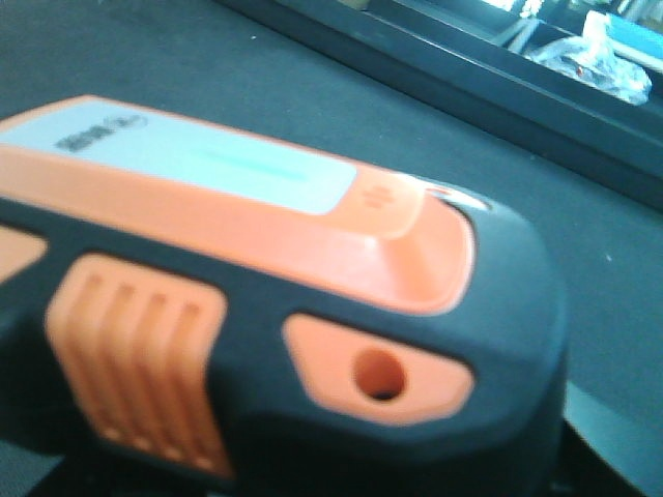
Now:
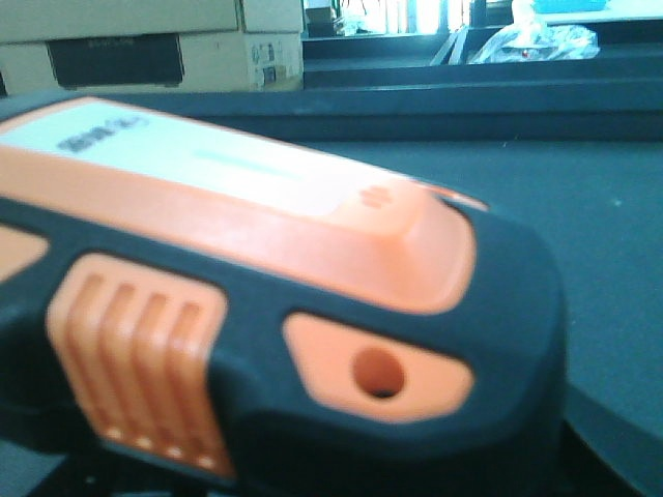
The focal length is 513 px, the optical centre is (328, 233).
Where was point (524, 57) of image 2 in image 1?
[577, 74]
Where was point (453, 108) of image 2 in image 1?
[502, 101]
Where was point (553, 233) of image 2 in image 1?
hidden
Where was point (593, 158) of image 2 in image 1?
[603, 206]
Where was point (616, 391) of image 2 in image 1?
hidden
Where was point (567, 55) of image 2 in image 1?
[617, 92]
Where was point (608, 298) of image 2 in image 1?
[567, 341]
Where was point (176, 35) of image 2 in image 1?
out of view
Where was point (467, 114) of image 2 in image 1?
[513, 113]
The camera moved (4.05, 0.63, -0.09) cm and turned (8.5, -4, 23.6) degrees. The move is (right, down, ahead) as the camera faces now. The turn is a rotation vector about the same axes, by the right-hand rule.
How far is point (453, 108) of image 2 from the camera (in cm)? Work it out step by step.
Match in image 1: (502, 101)
Lens distortion: small
Corrected for the turn = (502, 101) rotated by (-8.5, 4, -23.6) degrees = (483, 111)
Parallax in x = 483 - 453 = 30 px
Pixels from centre = 483 - 328 = 155 px
Depth = (focal length * move right - pixels from centre * move ahead) / parallax = (513 * 4.05 - 155 * (-0.09)) / 30 = (2077.65 - (-13.95)) / 30 = 2091.6 / 30 = 69.7 cm
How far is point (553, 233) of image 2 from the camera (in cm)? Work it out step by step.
Match in image 1: hidden, so can't triangulate
Estimated depth ≈ 49.9 cm
